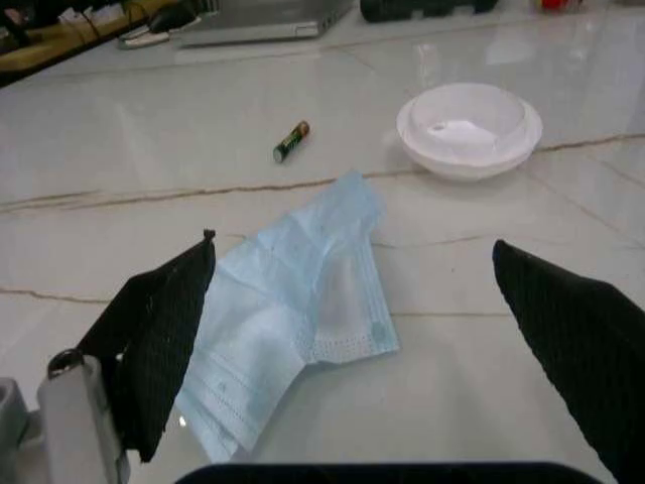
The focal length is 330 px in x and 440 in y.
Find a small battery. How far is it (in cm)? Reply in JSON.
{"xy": [298, 133], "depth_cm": 27.2}
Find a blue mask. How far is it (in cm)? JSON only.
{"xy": [294, 301], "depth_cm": 16.3}
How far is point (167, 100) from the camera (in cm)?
40.8
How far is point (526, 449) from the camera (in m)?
0.108
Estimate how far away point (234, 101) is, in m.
0.365
